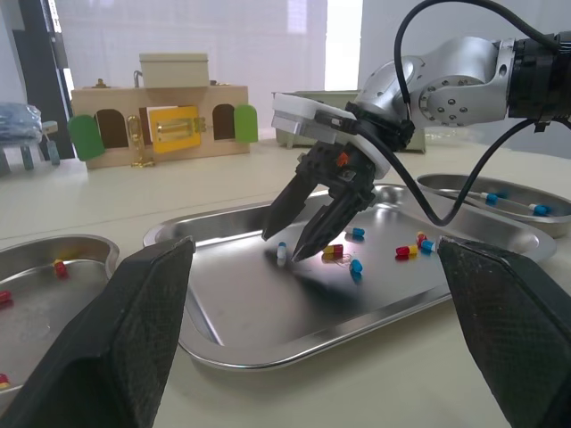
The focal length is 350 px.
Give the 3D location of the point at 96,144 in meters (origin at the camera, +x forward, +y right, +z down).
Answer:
(0.626, -0.346, -0.127)

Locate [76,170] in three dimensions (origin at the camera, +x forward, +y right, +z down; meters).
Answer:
(0.644, -0.395, -0.081)

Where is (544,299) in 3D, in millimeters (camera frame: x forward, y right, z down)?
(64, 47, 16)

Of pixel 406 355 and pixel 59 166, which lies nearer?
pixel 406 355

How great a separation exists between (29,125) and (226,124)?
342 mm

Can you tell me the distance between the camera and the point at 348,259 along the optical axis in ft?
1.038

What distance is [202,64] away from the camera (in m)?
0.638

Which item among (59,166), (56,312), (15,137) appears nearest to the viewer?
(56,312)

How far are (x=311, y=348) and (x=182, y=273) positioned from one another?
0.359 ft

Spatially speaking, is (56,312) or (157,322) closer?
(157,322)

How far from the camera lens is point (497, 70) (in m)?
0.259

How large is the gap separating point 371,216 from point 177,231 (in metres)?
0.218

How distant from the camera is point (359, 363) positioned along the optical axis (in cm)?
19.7

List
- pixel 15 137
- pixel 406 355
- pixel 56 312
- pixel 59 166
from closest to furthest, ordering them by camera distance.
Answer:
1. pixel 406 355
2. pixel 56 312
3. pixel 15 137
4. pixel 59 166

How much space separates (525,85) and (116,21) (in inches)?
37.54

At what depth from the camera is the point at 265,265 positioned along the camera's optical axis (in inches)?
12.09

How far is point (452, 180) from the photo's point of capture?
0.505m

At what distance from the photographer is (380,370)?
0.632ft

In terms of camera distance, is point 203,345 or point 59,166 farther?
point 59,166

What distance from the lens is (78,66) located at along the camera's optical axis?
86.6 centimetres

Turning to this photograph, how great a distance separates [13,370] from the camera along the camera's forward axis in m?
0.197

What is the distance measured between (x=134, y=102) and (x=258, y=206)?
415 mm
